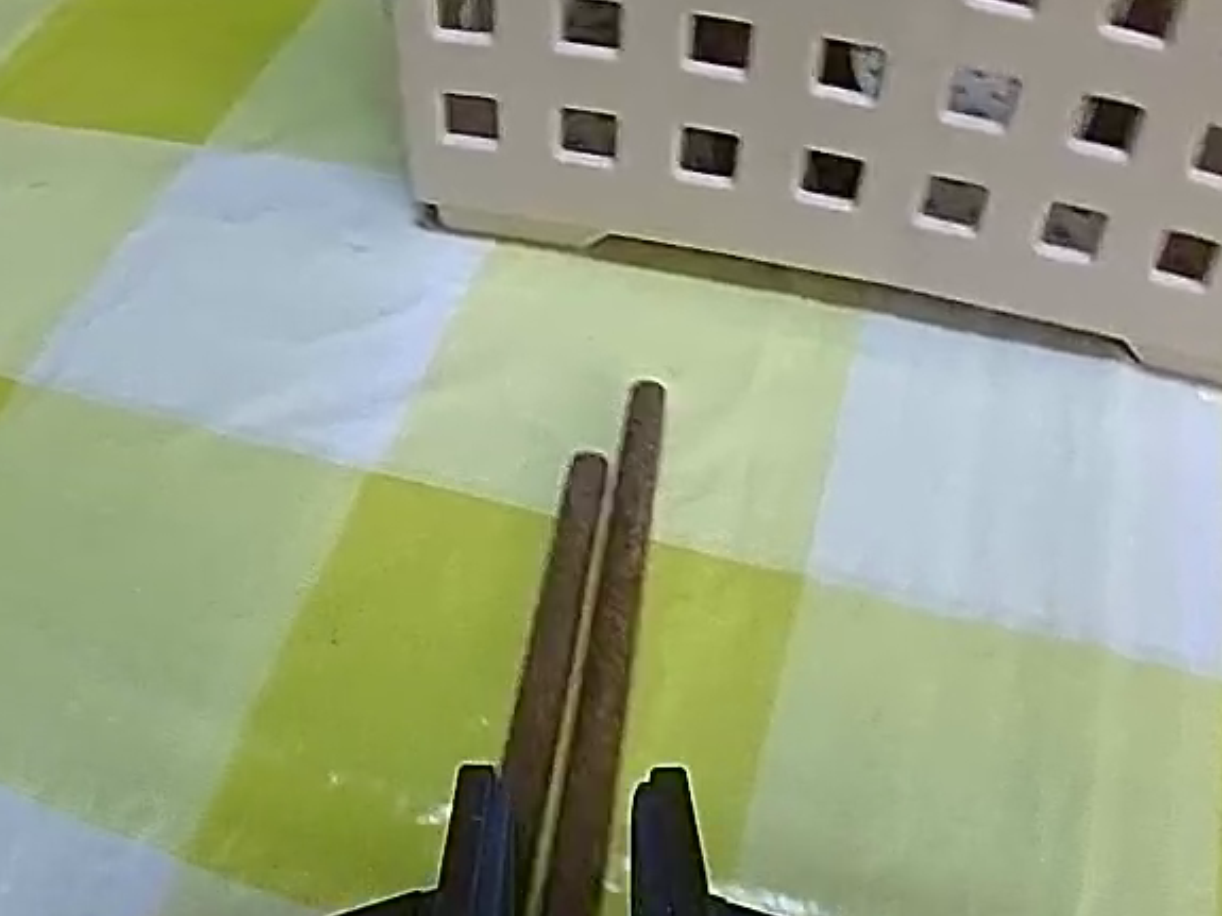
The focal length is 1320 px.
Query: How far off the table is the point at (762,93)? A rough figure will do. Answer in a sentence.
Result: It's 4 cm up.
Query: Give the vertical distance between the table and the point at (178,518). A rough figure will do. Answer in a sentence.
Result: Its height is 0 cm.
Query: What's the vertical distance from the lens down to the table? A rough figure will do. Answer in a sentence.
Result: The camera is at 13 cm.
